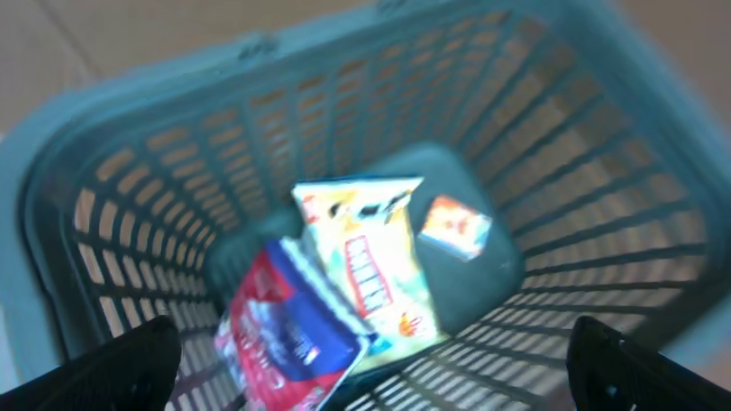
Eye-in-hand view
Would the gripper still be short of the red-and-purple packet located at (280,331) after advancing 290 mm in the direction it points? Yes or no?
No.
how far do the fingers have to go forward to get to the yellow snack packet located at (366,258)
~268 mm.
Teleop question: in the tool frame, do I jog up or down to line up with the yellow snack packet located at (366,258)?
Down.
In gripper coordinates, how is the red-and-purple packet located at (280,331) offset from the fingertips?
73 mm left; 160 mm down; 163 mm forward.
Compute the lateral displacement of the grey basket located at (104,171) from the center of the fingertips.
167 mm left.
